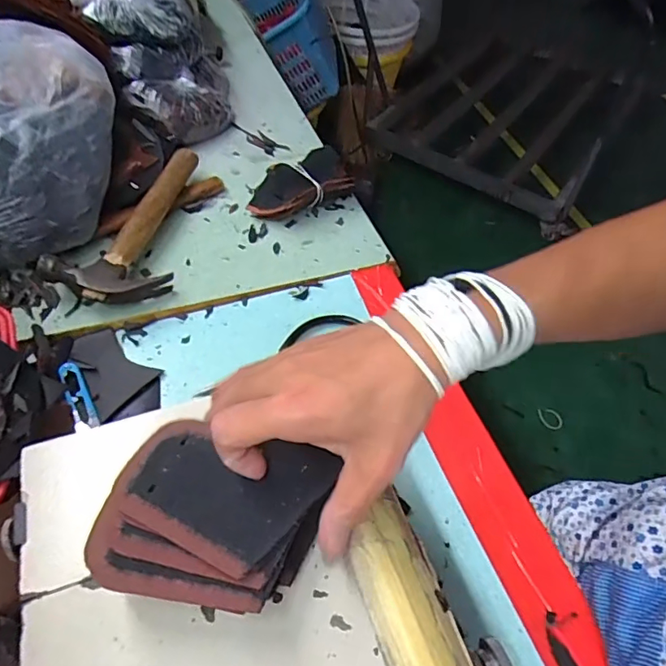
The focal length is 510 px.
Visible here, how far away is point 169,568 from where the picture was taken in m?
0.251

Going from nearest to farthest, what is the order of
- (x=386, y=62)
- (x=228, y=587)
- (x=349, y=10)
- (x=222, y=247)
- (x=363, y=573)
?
(x=228, y=587) < (x=363, y=573) < (x=222, y=247) < (x=386, y=62) < (x=349, y=10)

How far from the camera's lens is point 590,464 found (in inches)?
56.24

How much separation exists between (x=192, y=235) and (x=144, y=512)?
442mm

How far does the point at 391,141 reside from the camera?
1.901 m

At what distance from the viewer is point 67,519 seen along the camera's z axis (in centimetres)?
29.8

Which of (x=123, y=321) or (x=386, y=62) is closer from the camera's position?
(x=123, y=321)

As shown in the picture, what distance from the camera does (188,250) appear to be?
2.040 ft

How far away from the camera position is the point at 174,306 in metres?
0.566

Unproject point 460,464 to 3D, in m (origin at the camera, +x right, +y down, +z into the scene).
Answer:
(0.119, 0.123, 0.475)

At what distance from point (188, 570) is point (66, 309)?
1.308 feet

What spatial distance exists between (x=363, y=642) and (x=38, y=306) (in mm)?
477

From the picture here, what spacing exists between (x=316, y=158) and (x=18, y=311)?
420mm

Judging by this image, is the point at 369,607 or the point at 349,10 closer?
the point at 369,607

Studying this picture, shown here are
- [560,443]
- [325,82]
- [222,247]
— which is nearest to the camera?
[222,247]

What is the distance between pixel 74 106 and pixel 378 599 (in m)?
0.573

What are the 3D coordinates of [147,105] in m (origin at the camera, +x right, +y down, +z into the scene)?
(-0.252, -0.309, 0.693)

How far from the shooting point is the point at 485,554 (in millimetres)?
430

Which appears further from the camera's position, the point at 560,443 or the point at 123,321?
the point at 560,443

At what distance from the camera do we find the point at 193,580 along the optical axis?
0.250 m

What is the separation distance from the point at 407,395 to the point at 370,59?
1.861 meters

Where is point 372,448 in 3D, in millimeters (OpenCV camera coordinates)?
(20, 58, 254)

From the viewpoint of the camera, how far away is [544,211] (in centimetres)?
179.5
